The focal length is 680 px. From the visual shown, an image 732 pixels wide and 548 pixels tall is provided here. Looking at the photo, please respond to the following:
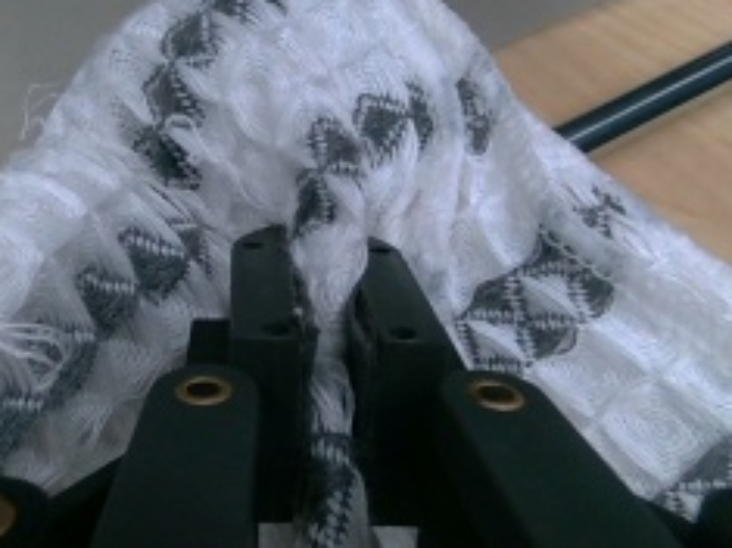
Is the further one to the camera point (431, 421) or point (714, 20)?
point (714, 20)

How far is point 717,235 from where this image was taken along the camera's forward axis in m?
0.151

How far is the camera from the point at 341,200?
103 mm

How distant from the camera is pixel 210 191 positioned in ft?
0.362

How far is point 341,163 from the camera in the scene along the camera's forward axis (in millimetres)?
108

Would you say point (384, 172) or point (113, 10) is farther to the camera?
point (113, 10)

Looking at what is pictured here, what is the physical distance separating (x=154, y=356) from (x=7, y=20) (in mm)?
89

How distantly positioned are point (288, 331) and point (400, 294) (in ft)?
0.057

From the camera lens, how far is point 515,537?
0.058 meters

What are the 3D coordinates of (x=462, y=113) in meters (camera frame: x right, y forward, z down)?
(0.017, 0.125, -0.029)

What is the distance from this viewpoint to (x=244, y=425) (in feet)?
0.218

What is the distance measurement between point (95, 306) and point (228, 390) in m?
0.037

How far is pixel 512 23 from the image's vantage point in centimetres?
16.5

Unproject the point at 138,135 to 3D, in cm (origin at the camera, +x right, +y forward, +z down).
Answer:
(-3.8, 11.0, -2.3)

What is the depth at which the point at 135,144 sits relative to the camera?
0.109m

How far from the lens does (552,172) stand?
12.3 cm

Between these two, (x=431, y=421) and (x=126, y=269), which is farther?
(x=126, y=269)

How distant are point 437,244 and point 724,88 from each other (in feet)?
0.305

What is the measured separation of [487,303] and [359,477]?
0.132ft

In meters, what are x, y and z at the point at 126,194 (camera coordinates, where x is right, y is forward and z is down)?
(-0.039, 0.104, -0.013)

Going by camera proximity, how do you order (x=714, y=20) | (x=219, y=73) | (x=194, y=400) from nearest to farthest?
(x=194, y=400), (x=219, y=73), (x=714, y=20)

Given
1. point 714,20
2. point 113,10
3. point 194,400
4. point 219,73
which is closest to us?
point 194,400

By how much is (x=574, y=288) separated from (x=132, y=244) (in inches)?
2.75
